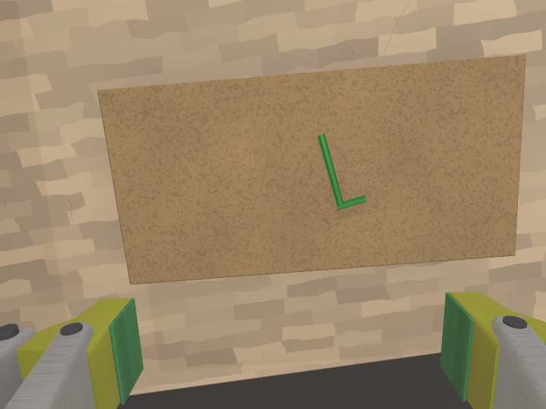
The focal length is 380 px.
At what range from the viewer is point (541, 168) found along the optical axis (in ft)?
0.82

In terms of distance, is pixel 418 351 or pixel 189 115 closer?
pixel 189 115

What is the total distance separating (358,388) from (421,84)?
39.5 centimetres

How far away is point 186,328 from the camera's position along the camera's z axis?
27.2 centimetres

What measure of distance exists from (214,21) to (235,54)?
0.02 meters

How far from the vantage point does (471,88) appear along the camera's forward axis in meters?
0.20

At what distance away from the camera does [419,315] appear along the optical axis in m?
0.27

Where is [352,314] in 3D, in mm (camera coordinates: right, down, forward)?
(57, 79, 270)

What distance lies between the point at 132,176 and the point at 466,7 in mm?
223

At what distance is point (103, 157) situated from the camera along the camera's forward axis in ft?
0.81

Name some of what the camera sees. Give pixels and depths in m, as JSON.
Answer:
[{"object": "hex key", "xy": [334, 179], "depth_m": 0.209}, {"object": "box", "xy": [271, 183], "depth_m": 0.213}]

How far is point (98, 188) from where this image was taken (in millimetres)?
251

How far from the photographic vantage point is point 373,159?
210 millimetres

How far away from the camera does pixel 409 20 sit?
23.0 centimetres

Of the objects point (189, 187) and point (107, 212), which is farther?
point (107, 212)

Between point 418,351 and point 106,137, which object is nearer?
point 106,137

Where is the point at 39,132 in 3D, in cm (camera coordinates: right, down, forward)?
(-15.0, -4.6, 24.4)

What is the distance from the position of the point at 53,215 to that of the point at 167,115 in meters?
0.12
